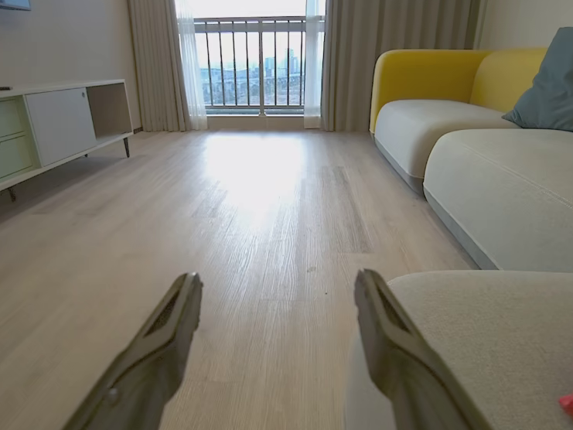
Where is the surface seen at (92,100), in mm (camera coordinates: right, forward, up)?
(-1066, 2078, 631)

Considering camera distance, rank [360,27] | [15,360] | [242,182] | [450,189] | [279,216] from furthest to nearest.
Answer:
[360,27] → [242,182] → [279,216] → [450,189] → [15,360]

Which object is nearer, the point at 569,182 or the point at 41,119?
the point at 569,182

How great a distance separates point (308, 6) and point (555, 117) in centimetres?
236.7

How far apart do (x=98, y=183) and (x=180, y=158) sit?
0.614 m

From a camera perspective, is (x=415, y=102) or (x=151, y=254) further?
(x=415, y=102)

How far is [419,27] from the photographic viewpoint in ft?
10.306

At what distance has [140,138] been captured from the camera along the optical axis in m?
3.128

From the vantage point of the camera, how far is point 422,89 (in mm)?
2532

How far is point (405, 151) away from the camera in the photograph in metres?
1.834

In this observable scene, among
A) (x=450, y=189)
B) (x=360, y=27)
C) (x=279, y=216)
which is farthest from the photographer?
(x=360, y=27)

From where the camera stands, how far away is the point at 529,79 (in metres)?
1.816

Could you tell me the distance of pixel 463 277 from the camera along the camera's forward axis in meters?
0.467

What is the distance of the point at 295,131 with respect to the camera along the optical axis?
11.262ft

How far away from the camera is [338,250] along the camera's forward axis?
4.292 ft

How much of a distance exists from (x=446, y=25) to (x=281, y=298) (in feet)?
9.885

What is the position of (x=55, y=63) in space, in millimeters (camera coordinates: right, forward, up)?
(-1380, 2243, 908)

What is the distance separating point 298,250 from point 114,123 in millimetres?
1626

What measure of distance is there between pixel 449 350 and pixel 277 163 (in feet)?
6.852

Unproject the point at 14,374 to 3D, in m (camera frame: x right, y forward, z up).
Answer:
(-0.578, 0.783, -0.339)

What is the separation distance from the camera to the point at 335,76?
129.75 inches

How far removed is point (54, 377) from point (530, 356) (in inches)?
33.47

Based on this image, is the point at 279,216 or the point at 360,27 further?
the point at 360,27
